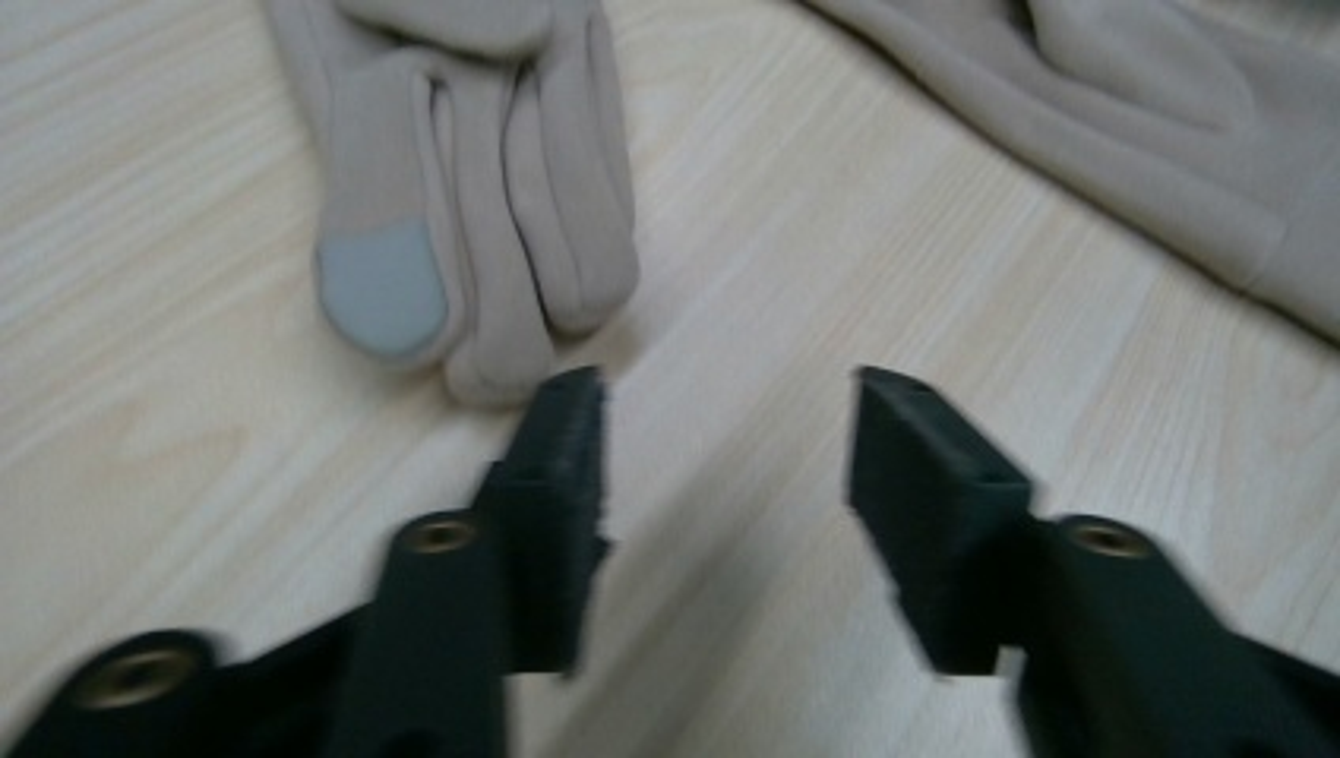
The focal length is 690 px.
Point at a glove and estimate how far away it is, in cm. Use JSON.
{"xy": [453, 232], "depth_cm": 13.9}
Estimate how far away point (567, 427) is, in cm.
8.1
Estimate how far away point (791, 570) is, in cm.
12.9
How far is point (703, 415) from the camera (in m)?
0.143
